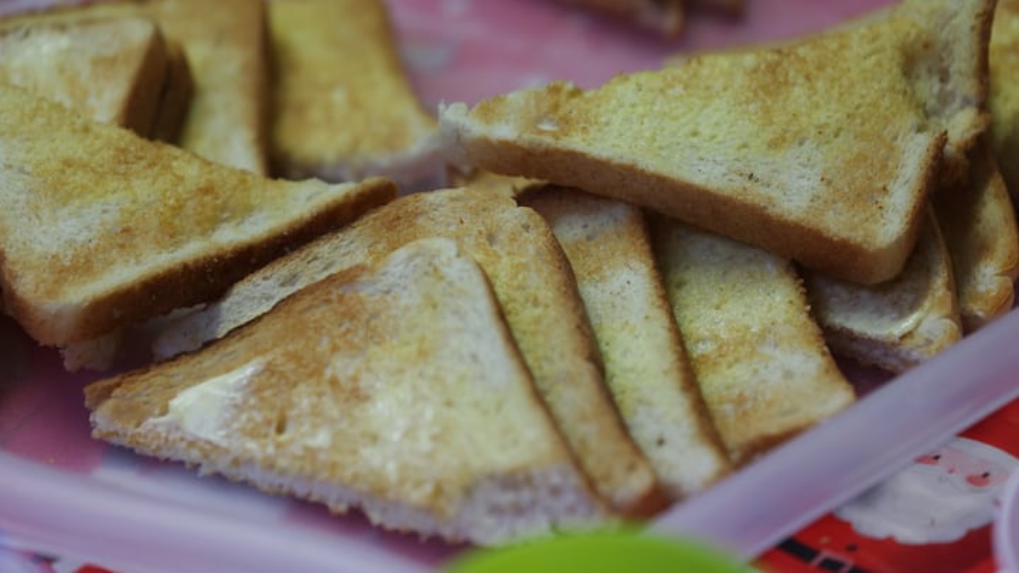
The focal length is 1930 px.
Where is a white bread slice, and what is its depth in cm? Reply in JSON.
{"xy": [763, 130], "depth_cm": 46.9}
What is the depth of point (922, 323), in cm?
45.0
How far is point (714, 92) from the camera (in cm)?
47.6
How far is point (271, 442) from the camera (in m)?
0.421
